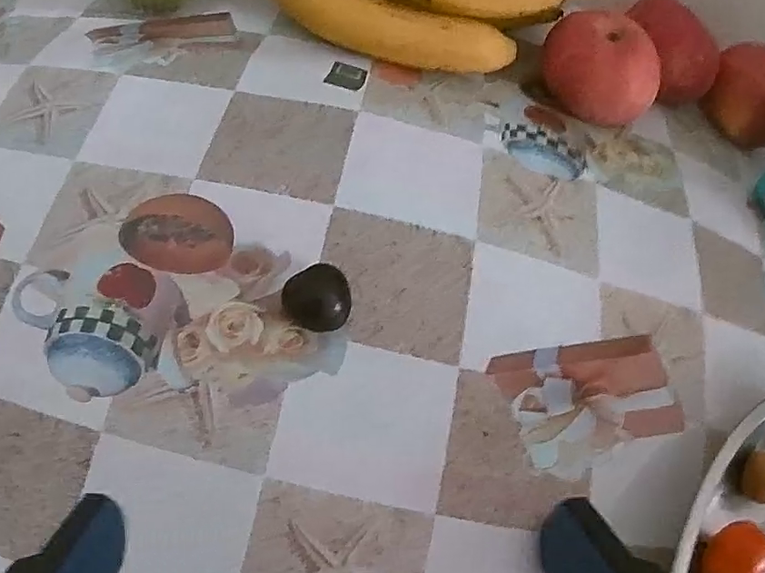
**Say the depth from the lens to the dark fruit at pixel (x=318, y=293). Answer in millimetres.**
216 mm

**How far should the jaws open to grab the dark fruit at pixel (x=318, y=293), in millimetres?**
27 mm

